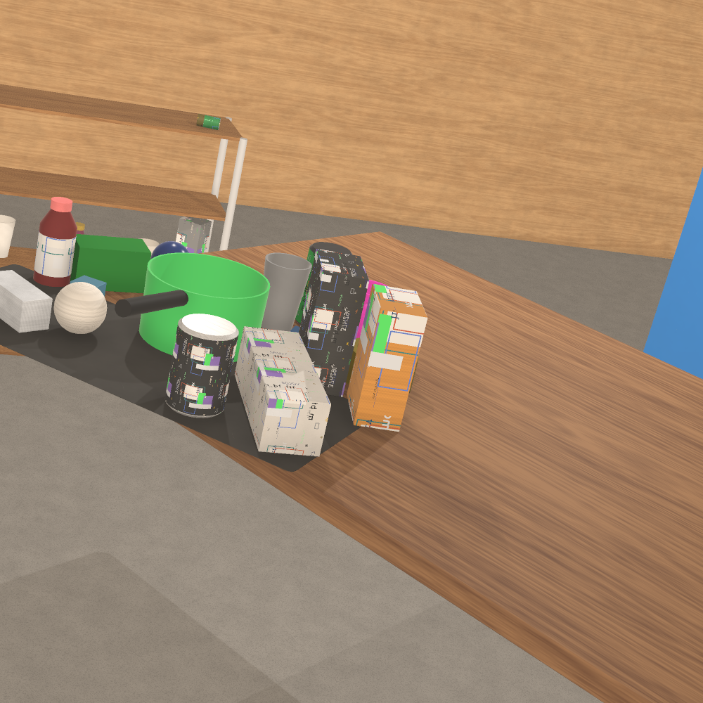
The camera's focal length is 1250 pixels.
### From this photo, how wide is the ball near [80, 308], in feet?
0.2 feet

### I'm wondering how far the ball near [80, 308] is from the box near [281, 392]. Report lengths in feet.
1.1 feet

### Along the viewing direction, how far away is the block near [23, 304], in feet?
5.3 feet

